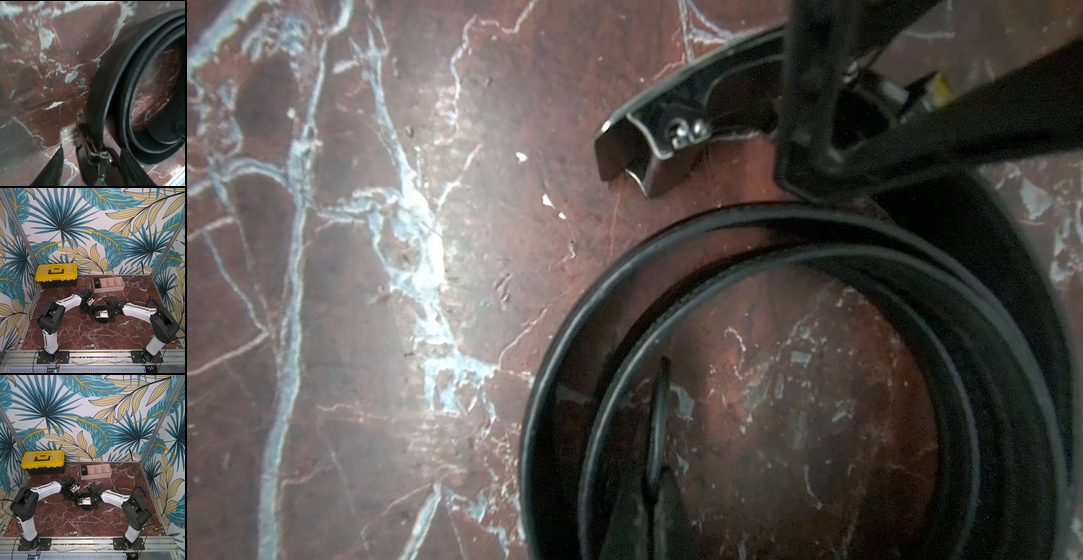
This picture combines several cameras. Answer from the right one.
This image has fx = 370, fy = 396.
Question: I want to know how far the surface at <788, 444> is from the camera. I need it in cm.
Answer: 12.6 centimeters

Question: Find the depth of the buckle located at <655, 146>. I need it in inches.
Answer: 3.3 inches

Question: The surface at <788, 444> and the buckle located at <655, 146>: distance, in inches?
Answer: 4.1 inches

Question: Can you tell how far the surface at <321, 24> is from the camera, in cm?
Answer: 11.5 centimeters

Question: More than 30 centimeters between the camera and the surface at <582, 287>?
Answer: no

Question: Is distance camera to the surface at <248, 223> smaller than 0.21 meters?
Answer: yes

